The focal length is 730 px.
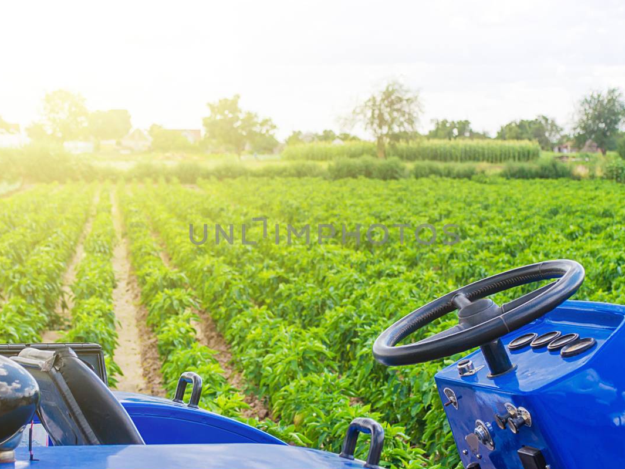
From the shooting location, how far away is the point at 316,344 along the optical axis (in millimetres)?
6023

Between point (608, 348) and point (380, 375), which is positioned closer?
point (608, 348)

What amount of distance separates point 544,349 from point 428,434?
3.12m

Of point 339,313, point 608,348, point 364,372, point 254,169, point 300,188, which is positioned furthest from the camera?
point 254,169

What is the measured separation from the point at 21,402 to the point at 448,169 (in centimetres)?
4520

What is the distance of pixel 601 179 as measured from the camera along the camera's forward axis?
1582 inches

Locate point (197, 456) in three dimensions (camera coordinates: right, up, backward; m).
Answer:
(-0.24, -0.47, -1.55)

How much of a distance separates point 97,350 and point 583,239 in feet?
41.8

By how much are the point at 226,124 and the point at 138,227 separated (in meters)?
59.7

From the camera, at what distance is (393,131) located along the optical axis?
57.1 meters

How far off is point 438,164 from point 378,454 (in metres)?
45.9

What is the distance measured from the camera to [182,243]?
45.5 feet

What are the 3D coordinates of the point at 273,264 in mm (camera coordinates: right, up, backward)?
(-611, -466, -11316)

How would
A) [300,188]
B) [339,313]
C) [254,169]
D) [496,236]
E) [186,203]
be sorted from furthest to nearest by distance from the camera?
1. [254,169]
2. [300,188]
3. [186,203]
4. [496,236]
5. [339,313]

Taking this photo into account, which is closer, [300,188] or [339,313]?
[339,313]

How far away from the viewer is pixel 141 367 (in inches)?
317

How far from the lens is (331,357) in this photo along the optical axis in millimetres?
6632

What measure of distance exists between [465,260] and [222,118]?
220 feet

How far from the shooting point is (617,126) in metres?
56.0

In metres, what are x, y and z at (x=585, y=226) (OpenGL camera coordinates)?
(6.14, 0.18, -16.25)

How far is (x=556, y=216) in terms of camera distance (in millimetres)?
19085

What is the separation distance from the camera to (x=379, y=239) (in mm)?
14858

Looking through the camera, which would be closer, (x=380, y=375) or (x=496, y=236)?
(x=380, y=375)
